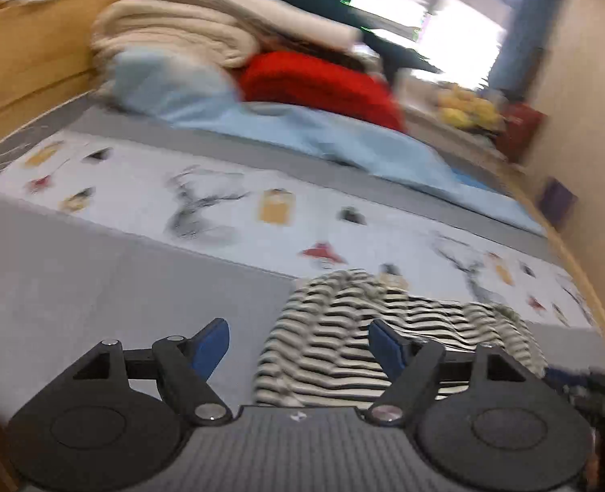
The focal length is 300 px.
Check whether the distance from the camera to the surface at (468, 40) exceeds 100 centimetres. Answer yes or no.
yes

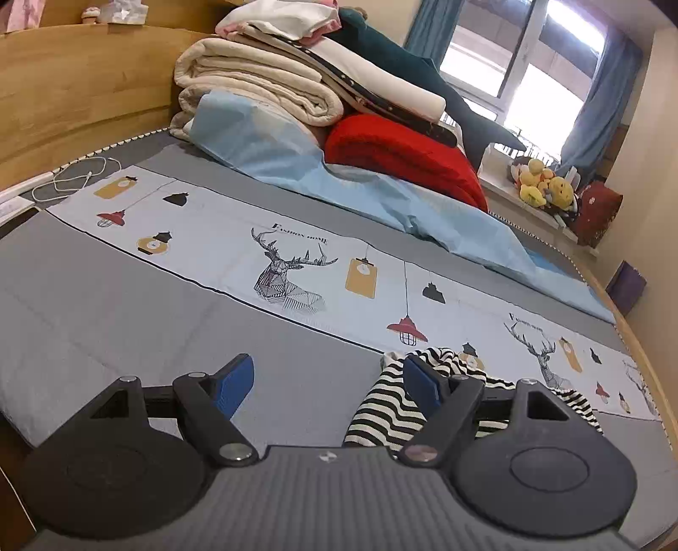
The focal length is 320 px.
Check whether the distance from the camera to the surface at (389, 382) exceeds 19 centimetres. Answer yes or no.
yes

